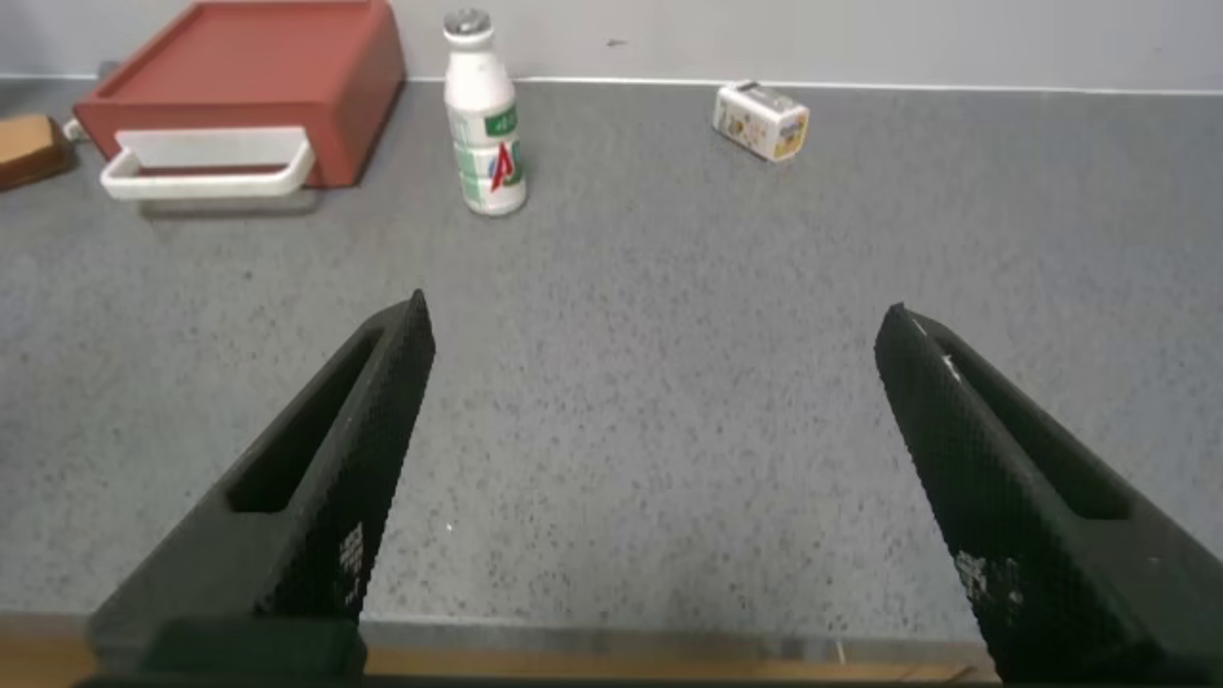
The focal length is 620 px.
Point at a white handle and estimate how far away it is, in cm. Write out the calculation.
Location: (274, 144)
Opposite edges: (107, 166), (313, 161)
Apparent span = √((313 − 107)² + (166 − 161)²) = 206 px
Physical span ≈ 15.6 cm
Depth = focal length × physical span / apparent span = 620 × 15.6 / 206 = 47.0 cm
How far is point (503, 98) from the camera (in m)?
0.43
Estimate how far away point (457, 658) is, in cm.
29.5
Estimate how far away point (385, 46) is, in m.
0.59
